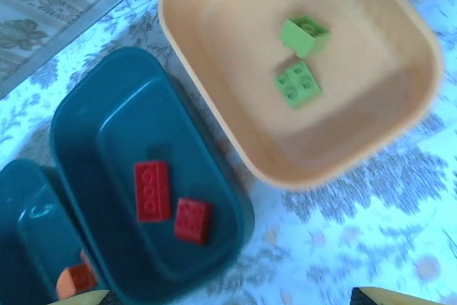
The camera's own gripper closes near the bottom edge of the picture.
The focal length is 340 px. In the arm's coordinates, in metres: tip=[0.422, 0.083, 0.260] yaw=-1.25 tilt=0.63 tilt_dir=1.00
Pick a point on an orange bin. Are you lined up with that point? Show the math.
Orange bin: pixel (211, 16)
Spot straight below the gripper: (343, 221)
Error right in the image ≈ -0.126 m
Error up in the image ≈ 0.215 m
Image right, in the arm's axes = (cos(yaw), sin(yaw)) = (cos(-1.25), sin(-1.25)) = (0.315, -0.949)
Image up, in the arm's axes = (-sin(yaw), cos(yaw)) = (0.949, 0.315)
Move = error right * image right + error up * image up = -0.126 * (0.315, -0.949) + 0.215 * (0.949, 0.315) = (0.164, 0.187) m
Goal = tip + move = (0.422, 0.083) + (0.164, 0.187) = (0.586, 0.270) m
Distance to move = sqrt(0.164^2 + 0.187^2) = 0.249 m
Lined up (within 0.02 m)? 0.249 >= 0.02, so no
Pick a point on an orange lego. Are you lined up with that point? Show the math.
Orange lego: pixel (79, 277)
Spot straight below the gripper: (343, 221)
Error right in the image ≈ -0.310 m
Error up in the image ≈ -0.075 m
Image right, in the arm's axes = (cos(yaw), sin(yaw)) = (cos(-1.25), sin(-1.25)) = (0.315, -0.949)
Image up, in the arm's axes = (-sin(yaw), cos(yaw)) = (0.949, 0.315)
Move = error right * image right + error up * image up = -0.310 * (0.315, -0.949) + (-0.075) * (0.949, 0.315) = (-0.169, 0.271) m
Goal = tip + move = (0.422, 0.083) + (-0.169, 0.271) = (0.253, 0.354) m
Distance to move = sqrt((-0.169)^2 + 0.271^2) = 0.319 m
Lined up (within 0.02 m)? 0.319 >= 0.02, so no
